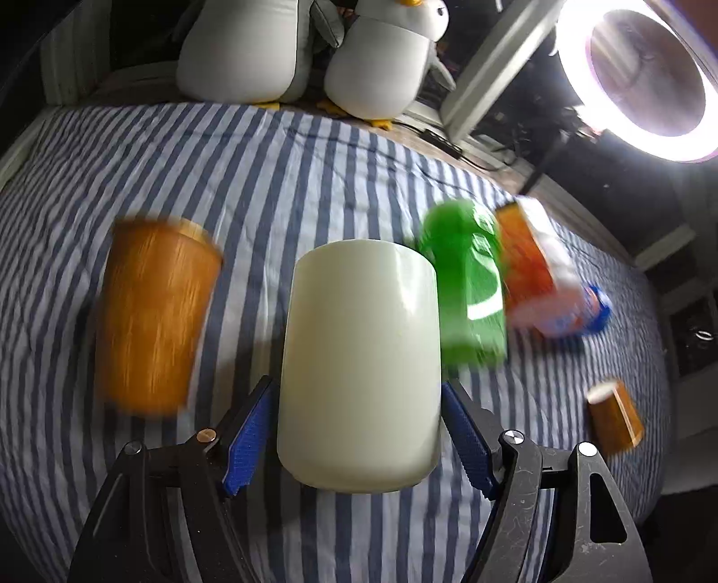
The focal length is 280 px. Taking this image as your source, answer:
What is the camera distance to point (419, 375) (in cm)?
10.0

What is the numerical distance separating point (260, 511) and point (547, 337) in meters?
0.318

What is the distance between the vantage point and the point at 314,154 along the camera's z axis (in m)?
0.243

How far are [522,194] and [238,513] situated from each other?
19.63 inches

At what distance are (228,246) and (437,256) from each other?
14.9cm

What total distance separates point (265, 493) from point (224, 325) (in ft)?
0.355

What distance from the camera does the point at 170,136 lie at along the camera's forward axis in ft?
0.634

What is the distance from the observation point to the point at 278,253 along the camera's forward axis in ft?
0.627

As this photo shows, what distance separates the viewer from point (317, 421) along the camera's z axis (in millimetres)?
89

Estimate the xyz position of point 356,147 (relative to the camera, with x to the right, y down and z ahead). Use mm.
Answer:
(-4, -171, 265)

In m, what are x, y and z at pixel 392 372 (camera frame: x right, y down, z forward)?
(0.011, 0.024, 0.095)

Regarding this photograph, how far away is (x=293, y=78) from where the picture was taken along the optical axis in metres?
0.244

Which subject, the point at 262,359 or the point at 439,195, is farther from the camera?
the point at 439,195

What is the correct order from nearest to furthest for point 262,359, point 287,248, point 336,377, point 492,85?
point 336,377 → point 262,359 → point 287,248 → point 492,85

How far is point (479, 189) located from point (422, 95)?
0.215 meters

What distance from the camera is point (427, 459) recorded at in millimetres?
91

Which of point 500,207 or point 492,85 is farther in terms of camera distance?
point 492,85

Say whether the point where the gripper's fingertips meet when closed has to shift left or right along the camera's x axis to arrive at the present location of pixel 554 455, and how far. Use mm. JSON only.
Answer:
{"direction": "right", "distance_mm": 63}

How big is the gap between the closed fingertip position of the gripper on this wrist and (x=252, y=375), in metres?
0.070

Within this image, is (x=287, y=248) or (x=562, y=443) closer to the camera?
(x=287, y=248)

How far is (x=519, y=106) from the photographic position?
1.035ft

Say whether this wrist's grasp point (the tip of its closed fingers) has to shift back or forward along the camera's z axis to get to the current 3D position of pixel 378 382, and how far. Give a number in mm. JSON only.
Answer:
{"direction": "back", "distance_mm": 38}

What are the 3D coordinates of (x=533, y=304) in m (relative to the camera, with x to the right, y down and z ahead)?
(0.137, -0.001, 0.188)

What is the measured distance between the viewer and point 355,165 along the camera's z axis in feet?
0.831

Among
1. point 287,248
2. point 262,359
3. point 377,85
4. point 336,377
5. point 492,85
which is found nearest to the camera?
point 336,377

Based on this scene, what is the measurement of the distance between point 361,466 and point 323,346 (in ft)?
0.146

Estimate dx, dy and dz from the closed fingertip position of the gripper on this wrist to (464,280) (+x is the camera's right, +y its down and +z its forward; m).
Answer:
(0.066, -0.051, 0.035)
